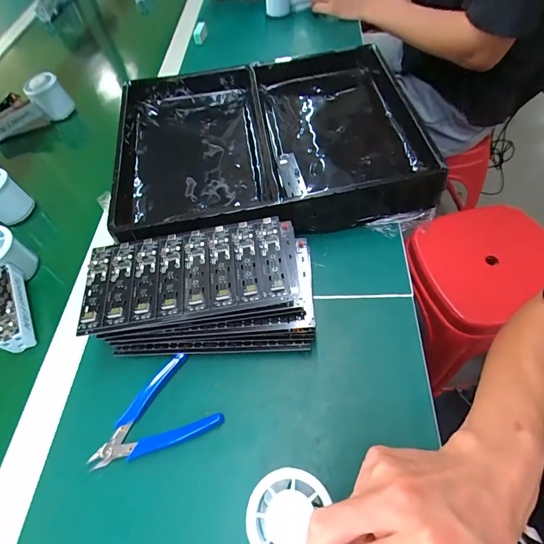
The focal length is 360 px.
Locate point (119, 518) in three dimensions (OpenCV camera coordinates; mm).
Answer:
(-124, 201, 291)

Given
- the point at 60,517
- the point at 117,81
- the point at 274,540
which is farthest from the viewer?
the point at 117,81

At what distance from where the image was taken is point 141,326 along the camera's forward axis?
32.6 cm

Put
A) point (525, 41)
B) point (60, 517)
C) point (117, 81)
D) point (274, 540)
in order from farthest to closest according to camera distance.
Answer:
1. point (117, 81)
2. point (525, 41)
3. point (60, 517)
4. point (274, 540)

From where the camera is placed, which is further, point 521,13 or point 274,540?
point 521,13

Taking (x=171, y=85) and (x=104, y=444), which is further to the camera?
(x=171, y=85)

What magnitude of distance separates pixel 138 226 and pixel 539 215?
1.326 meters

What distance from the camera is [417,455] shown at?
0.752 ft

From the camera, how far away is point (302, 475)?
247mm

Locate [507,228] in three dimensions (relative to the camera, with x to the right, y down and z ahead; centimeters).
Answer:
(46.5, -8.6, 70.7)

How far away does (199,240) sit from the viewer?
365 millimetres

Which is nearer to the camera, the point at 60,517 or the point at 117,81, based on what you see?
the point at 60,517

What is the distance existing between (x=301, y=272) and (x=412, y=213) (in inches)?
6.28

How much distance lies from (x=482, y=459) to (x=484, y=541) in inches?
1.96

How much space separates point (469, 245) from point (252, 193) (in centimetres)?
50.1

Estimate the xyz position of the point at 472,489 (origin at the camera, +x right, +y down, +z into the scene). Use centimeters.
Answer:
(11.6, 12.6, 20.7)

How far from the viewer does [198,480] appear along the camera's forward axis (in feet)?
0.990

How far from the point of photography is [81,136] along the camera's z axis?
683 millimetres

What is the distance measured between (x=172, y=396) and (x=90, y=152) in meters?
0.565

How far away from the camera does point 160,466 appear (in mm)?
308

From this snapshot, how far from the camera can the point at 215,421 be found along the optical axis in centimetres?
31.6

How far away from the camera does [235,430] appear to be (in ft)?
1.050

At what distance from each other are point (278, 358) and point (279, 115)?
1.090ft
